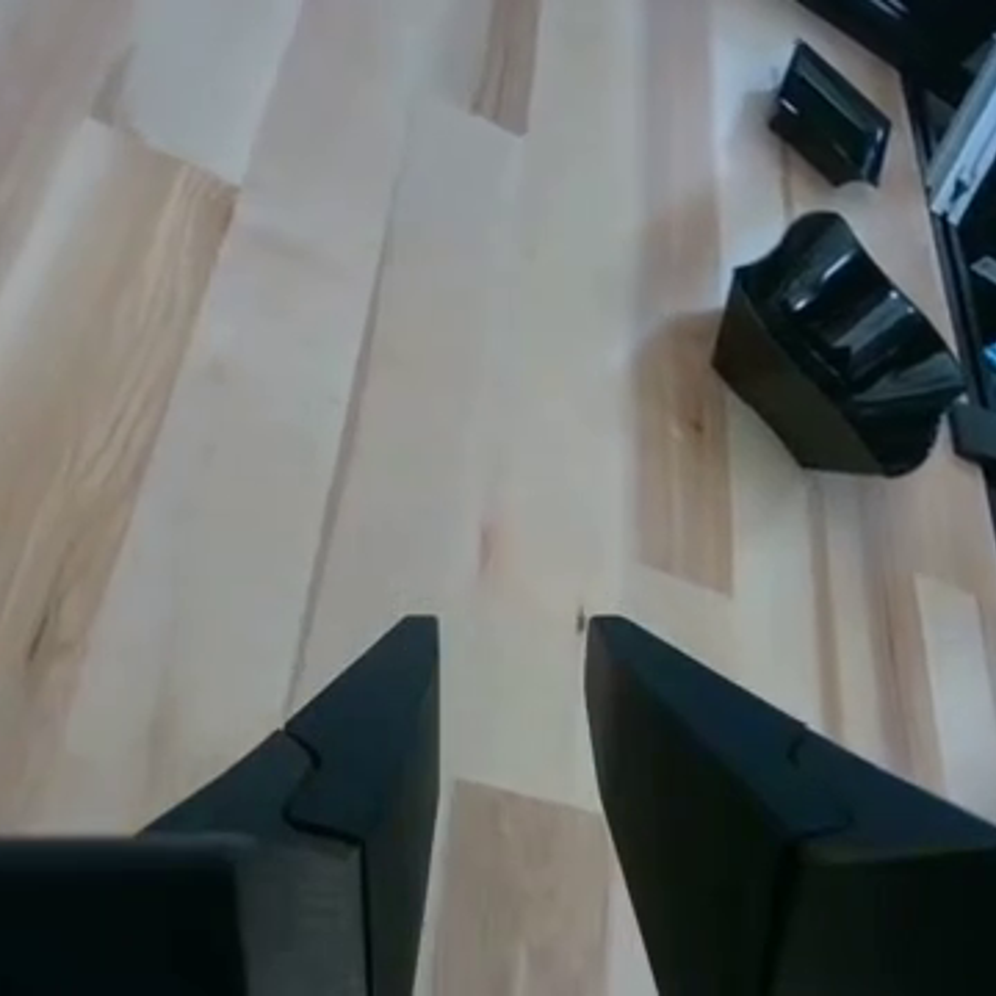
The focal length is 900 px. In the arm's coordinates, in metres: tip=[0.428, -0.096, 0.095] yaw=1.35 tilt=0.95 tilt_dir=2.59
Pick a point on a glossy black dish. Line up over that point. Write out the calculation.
Glossy black dish: at (834, 358)
Where the gripper would land: (286, 818)
Error right in the picture ≈ 0.172 m
Error up in the picture ≈ 0.164 m
Picture right, in the arm's axes = (cos(yaw), sin(yaw)) = (cos(1.35), sin(1.35)) = (0.219, 0.976)
Picture up, in the arm's axes = (-sin(yaw), cos(yaw)) = (-0.976, 0.219)
Move = error right × picture right + error up × picture up = 0.172 × (0.219, 0.976) + 0.164 × (-0.976, 0.219) = (-0.122, 0.204) m
New position = tip + move = (0.428, -0.096) + (-0.122, 0.204) = (0.306, 0.108) m
Length of the move = √((-0.122)² + 0.204²) = 0.238 m
Lined up to begin with (within 0.02 m)? 0.238 ≥ 0.02, so no
